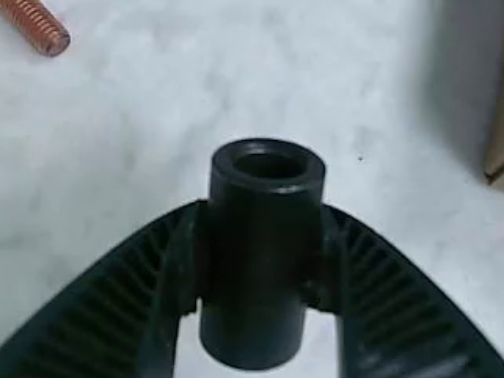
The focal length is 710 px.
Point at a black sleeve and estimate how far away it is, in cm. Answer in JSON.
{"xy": [264, 270], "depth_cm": 12.1}
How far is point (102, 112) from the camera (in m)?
0.192
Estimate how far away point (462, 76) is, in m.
0.210
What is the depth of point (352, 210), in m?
0.186
